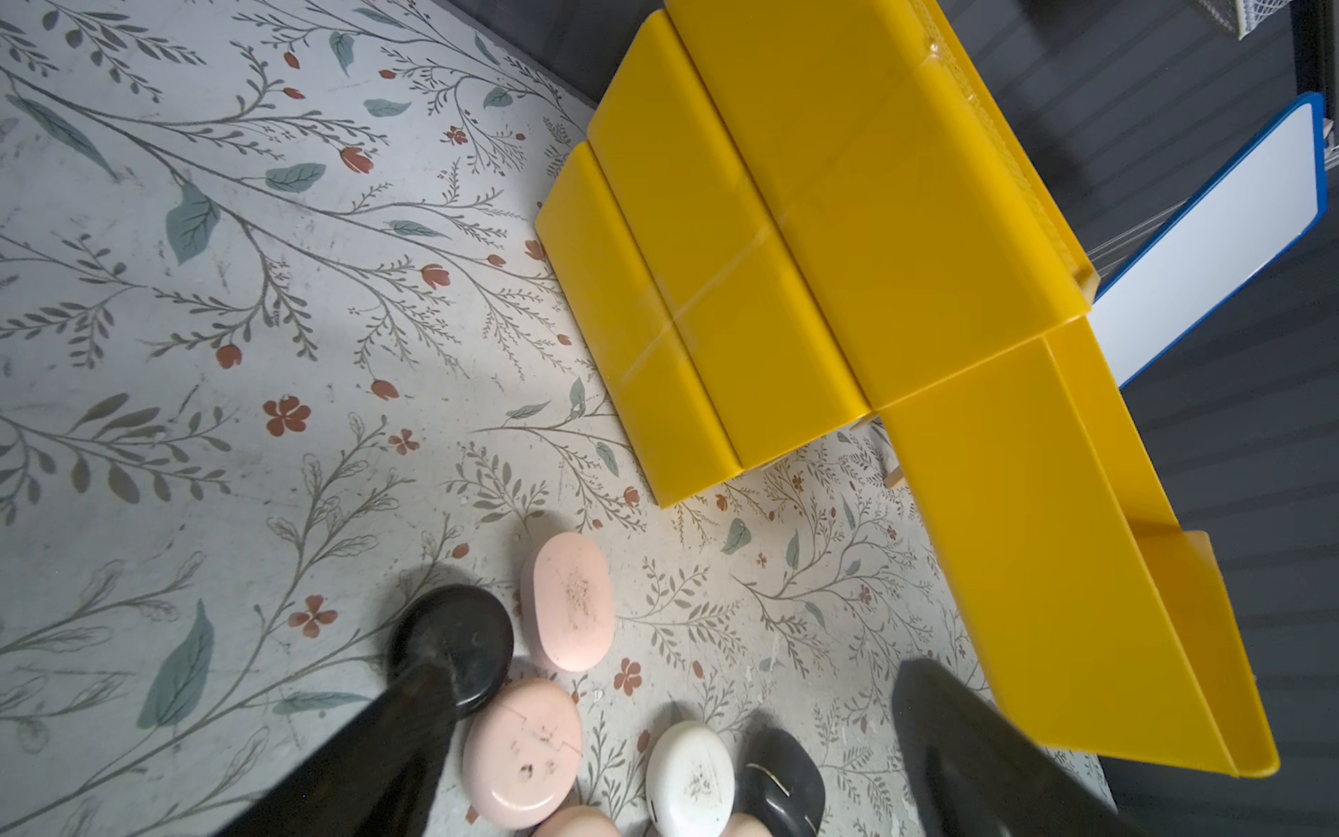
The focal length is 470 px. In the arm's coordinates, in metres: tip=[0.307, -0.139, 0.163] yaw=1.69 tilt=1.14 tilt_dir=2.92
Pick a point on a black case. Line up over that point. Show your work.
Black case: pixel (465, 636)
Where the gripper would land: (474, 710)
Offset right in the picture ≈ -0.010 m
Offset up in the picture ≈ 0.024 m
Picture right, in the arm's axes = (cos(yaw), sin(yaw)) = (cos(1.69), sin(1.69)) = (-0.119, 0.993)
Picture up, in the arm's axes = (-sin(yaw), cos(yaw)) = (-0.993, -0.119)
Move = offset right × picture right + offset up × picture up = -0.010 × (-0.119, 0.993) + 0.024 × (-0.993, -0.119) = (-0.023, -0.013) m
New position = tip + move = (0.307, -0.139) + (-0.023, -0.013) = (0.284, -0.152) m
Length of the move = √((-0.023)² + (-0.013)²) = 0.026 m
Lined up already (within 0.02 m)? 0.026 ≥ 0.02, so no
